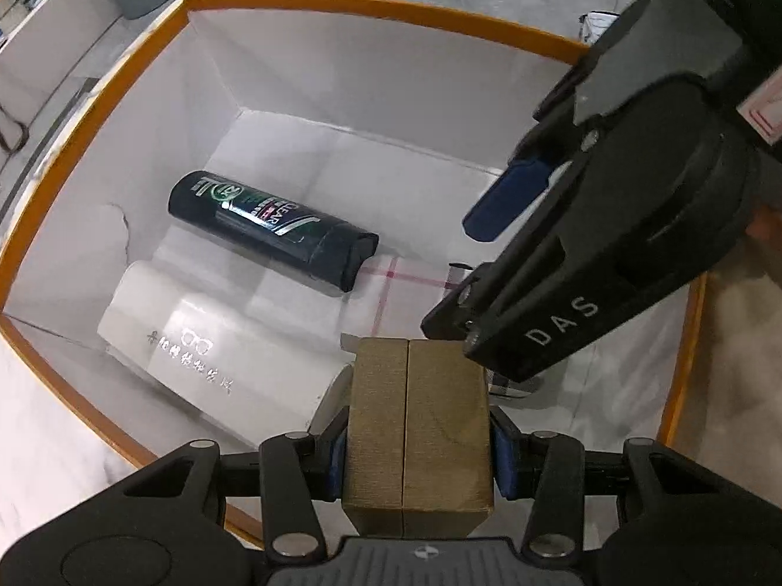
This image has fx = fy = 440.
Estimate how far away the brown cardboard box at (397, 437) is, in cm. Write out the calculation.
True size ≈ 4.0 cm
Edges: (348, 435), (489, 442)
Apparent size = √((489 - 348)² + (442 - 435)²) = 141 px
Depth = focal length × true size / apparent size = 440 × 4.0 / 141 = 12.5 cm
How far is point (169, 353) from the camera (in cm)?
19.2
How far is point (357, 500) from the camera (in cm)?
10.8
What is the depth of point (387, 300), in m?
0.226
